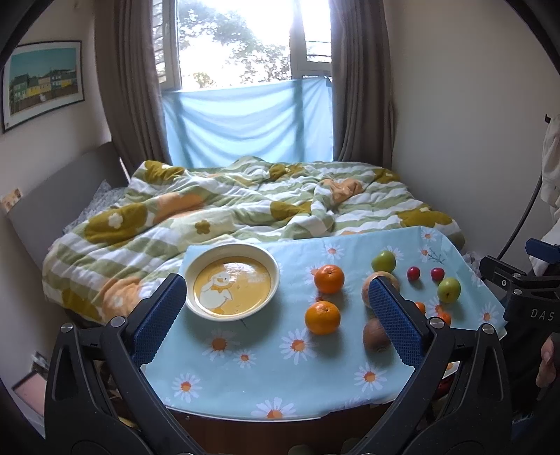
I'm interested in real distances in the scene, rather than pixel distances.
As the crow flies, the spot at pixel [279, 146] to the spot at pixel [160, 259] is 1234 mm.
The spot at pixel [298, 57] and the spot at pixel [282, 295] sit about 1591 mm from each other.
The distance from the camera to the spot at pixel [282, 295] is 397 mm.
